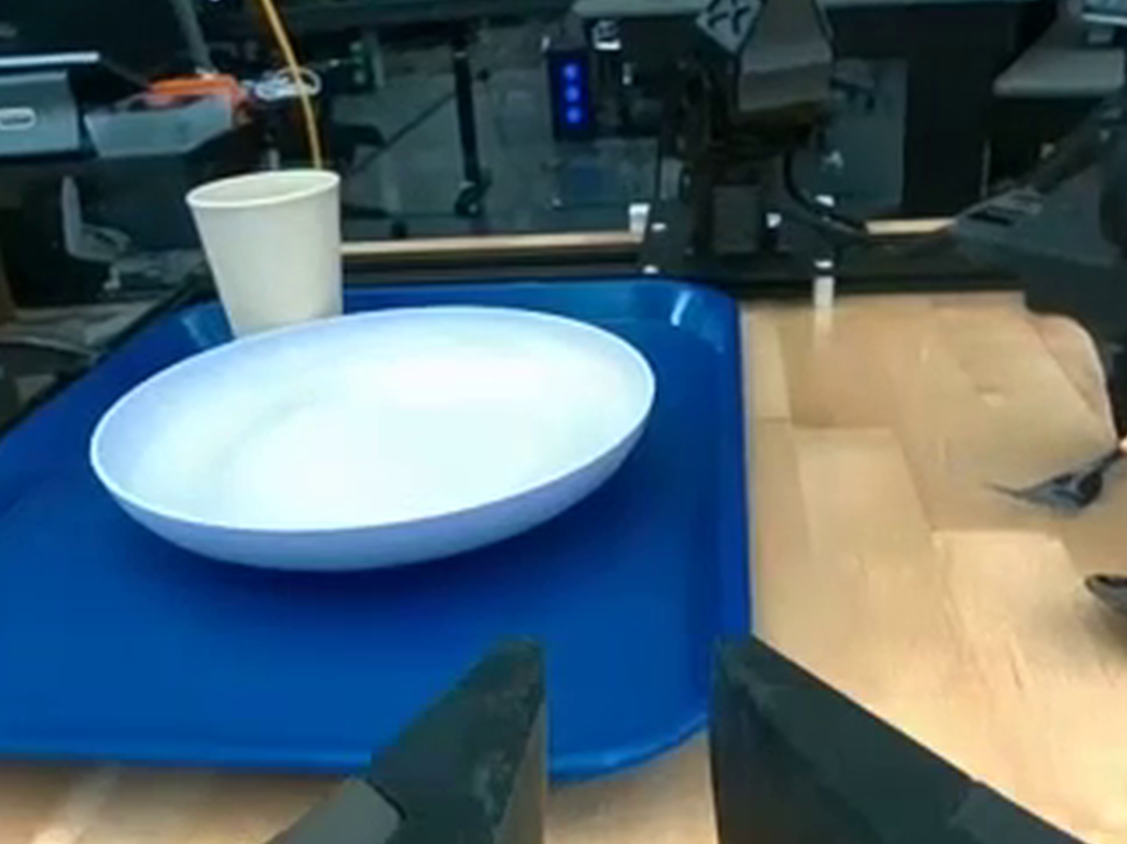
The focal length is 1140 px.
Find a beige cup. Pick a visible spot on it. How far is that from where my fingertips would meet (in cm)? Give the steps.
Where the fingertips would meet: pixel (626, 689), depth ≈ 11.0 cm
Beige cup: pixel (267, 215), depth ≈ 60.1 cm
Forward = object depth − fingertip depth = 60.1 − 11.0 = 49.1 cm
Right of the fingertips ≈ -14.5 cm
Down from the fingertips ≈ -16.5 cm
Distance = √(forward² + right² + down²) = √(49.1² + (-14.5)² + (-16.5)²) = 53.8 cm
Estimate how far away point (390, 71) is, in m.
3.52
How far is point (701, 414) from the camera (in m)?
0.56
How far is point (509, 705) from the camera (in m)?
0.09
